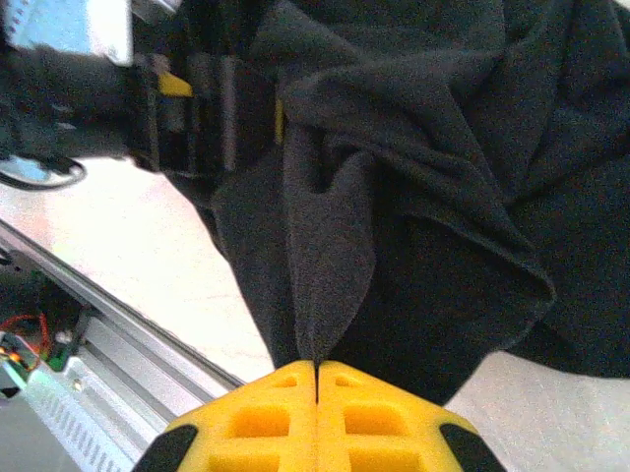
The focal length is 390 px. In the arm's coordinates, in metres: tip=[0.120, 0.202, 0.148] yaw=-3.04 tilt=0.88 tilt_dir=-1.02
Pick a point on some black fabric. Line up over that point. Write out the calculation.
Black fabric: at (434, 223)
Where the gripper would land: (435, 370)
Offset right in the image: about 0.016 m
Offset up in the image: about 0.067 m
Image right, in the arm's axes = (cos(yaw), sin(yaw)) = (cos(-3.04), sin(-3.04)) = (-0.995, -0.101)
Image up, in the arm's axes = (-sin(yaw), cos(yaw)) = (0.101, -0.995)
Move = offset right * image right + offset up * image up = 0.016 * (-0.995, -0.101) + 0.067 * (0.101, -0.995) = (-0.009, -0.068) m
New position = tip + move = (0.120, 0.202) + (-0.009, -0.068) = (0.111, 0.134) m
Length of the move = sqrt((-0.009)^2 + (-0.068)^2) = 0.069 m
Lined up already (within 0.02 m)? 0.069 >= 0.02, so no
